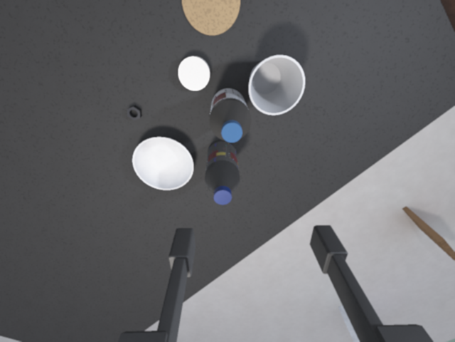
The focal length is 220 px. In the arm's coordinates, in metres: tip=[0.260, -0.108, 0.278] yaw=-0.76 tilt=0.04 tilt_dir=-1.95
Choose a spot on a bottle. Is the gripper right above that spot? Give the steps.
Bottle: at (229, 115)
Where the gripper would land: (232, 116)
Offset right in the image ≈ -0.004 m
Offset up in the image ≈ 0.002 m
Image right, in the arm's axes = (cos(yaw), sin(yaw)) = (cos(-0.76), sin(-0.76)) = (0.725, -0.689)
Image up, in the arm's axes = (-sin(yaw), cos(yaw)) = (0.689, 0.725)
Move = offset right × image right + offset up × image up = -0.004 × (0.725, -0.689) + 0.002 × (0.689, 0.725) = (-0.002, 0.004) m
Goal = tip + move = (0.260, -0.108) + (-0.002, 0.004) = (0.258, -0.104) m
Distance to move = √((-0.002)² + 0.004²) = 0.004 m
Lined up (within 0.02 m)? 0.004 < 0.02, so yes
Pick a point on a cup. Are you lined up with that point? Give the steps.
Cup: at (276, 85)
Where the gripper would land: (232, 116)
Offset right in the image ≈ 0.098 m
Offset up in the image ≈ 0.020 m
Image right, in the arm's axes = (cos(yaw), sin(yaw)) = (cos(-0.76), sin(-0.76)) = (0.725, -0.689)
Image up, in the arm's axes = (-sin(yaw), cos(yaw)) = (0.689, 0.725)
Move = offset right × image right + offset up × image up = 0.098 × (0.725, -0.689) + 0.020 × (0.689, 0.725) = (0.085, -0.053) m
Goal = tip + move = (0.260, -0.108) + (0.085, -0.053) = (0.345, -0.161) m
Distance to move = √(0.085² + (-0.053)²) = 0.100 m
Lined up (within 0.02 m)? 0.100 ≥ 0.02, so no
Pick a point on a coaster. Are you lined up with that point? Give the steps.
Coaster: at (211, 14)
Where the gripper would land: (232, 116)
Offset right in the image ≈ -0.028 m
Offset up in the image ≈ 0.139 m
Image right, in the arm's axes = (cos(yaw), sin(yaw)) = (cos(-0.76), sin(-0.76)) = (0.725, -0.689)
Image up, in the arm's axes = (-sin(yaw), cos(yaw)) = (0.689, 0.725)
Move = offset right × image right + offset up × image up = -0.028 × (0.725, -0.689) + 0.139 × (0.689, 0.725) = (0.075, 0.120) m
Goal = tip + move = (0.260, -0.108) + (0.075, 0.120) = (0.335, 0.012) m
Distance to move = √(0.075² + 0.120²) = 0.142 m
Lined up (within 0.02 m)? 0.142 ≥ 0.02, so no
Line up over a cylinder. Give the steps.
Cylinder: at (194, 73)
Where the gripper would land: (232, 116)
Offset right in the image ≈ -0.065 m
Offset up in the image ≈ 0.048 m
Image right, in the arm's axes = (cos(yaw), sin(yaw)) = (cos(-0.76), sin(-0.76)) = (0.725, -0.689)
Image up, in the arm's axes = (-sin(yaw), cos(yaw)) = (0.689, 0.725)
Move = offset right × image right + offset up × image up = -0.065 × (0.725, -0.689) + 0.048 × (0.689, 0.725) = (-0.014, 0.080) m
Goal = tip + move = (0.260, -0.108) + (-0.014, 0.080) = (0.246, -0.028) m
Distance to move = √((-0.014)² + 0.080²) = 0.081 m
Lined up to begin with (within 0.02 m)? 0.081 ≥ 0.02, so no
